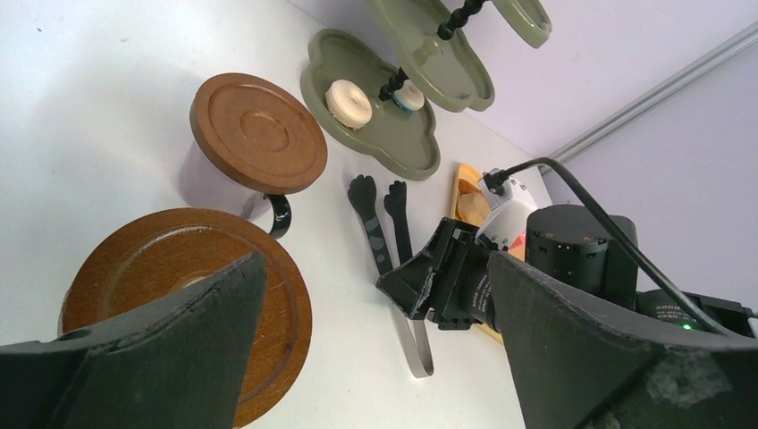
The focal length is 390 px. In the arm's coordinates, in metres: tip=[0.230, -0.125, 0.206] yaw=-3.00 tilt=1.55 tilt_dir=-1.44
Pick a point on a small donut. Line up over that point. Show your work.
Small donut: pixel (349, 103)
Where the gripper would land: (279, 326)
Gap right in the image ≈ 0.081 m
Gap up in the image ≈ 0.355 m
Image right, in the arm's axes = (cos(yaw), sin(yaw)) = (cos(-3.00), sin(-3.00)) = (-0.990, -0.141)
Image up, in the arm's axes = (-sin(yaw), cos(yaw)) = (0.141, -0.990)
Move = gap right × image right + gap up × image up = 0.081 × (-0.990, -0.141) + 0.355 × (0.141, -0.990) = (-0.030, -0.363) m
Target = tip + move = (0.230, -0.125) + (-0.030, -0.363) = (0.200, -0.488) m
Distance to move = √((-0.030)² + (-0.363)²) = 0.364 m
Lined up before moving (within 0.02 m)? 0.364 ≥ 0.02, so no
